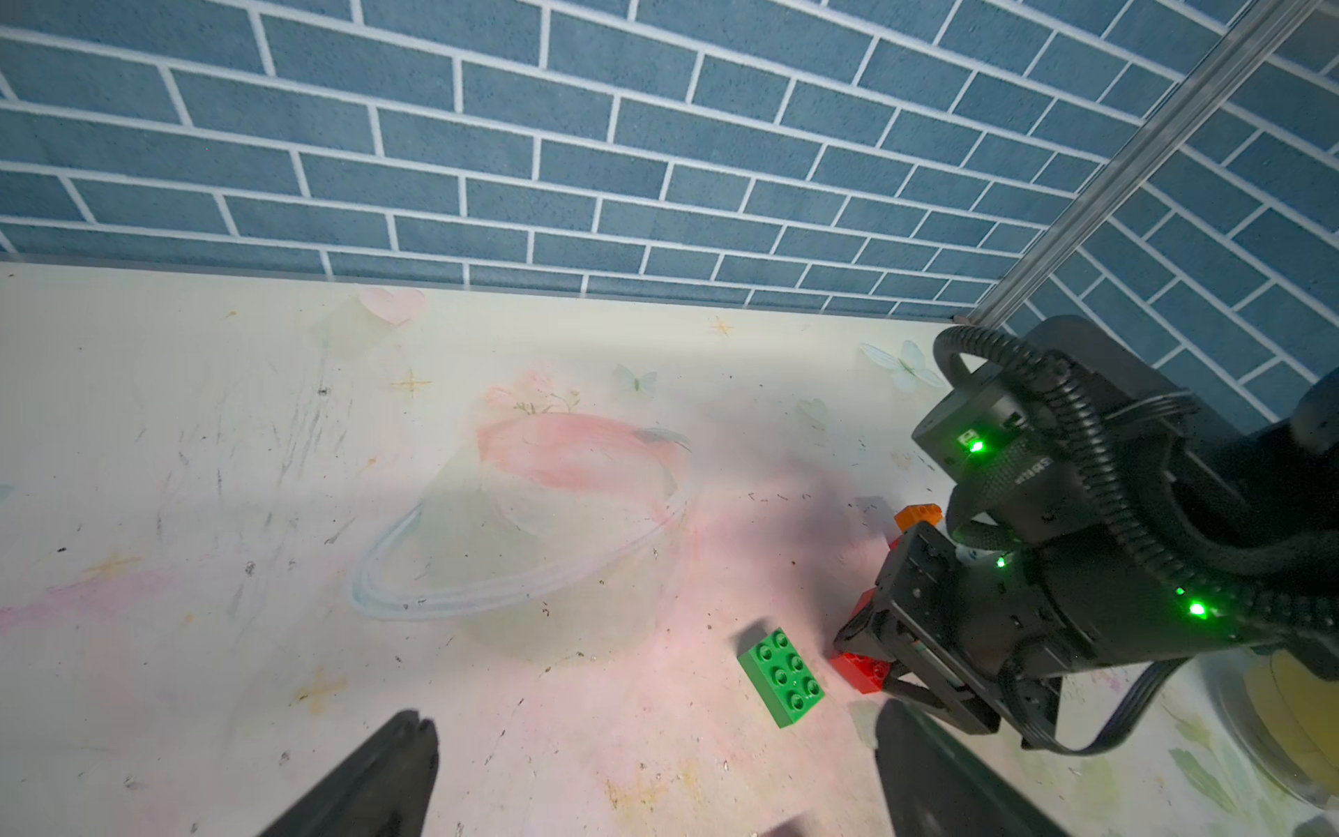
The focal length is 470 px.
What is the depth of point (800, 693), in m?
0.30
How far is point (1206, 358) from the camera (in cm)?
51.9
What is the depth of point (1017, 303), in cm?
68.7
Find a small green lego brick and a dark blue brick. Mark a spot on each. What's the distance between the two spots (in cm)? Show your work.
Small green lego brick: at (788, 687), depth ~ 30.1 cm
Dark blue brick: at (904, 74), depth ~ 42.3 cm
Gap across the image ~ 48.0 cm
Depth gap = 42.3 - 30.1 = 12.2 cm
Straight-line distance = sqrt(gap across the image**2 + depth gap**2) = sqrt(48.0**2 + 12.2**2) = 49.5 cm
